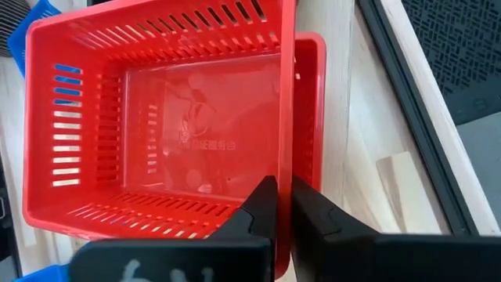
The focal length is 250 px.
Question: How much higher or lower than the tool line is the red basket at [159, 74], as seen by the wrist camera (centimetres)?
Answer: up by 3.5

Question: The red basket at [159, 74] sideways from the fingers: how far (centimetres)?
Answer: left by 8.6

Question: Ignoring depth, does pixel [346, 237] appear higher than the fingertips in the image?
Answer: no

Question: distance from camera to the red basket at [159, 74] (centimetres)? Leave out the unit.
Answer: 20.4

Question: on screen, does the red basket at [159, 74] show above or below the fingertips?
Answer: above

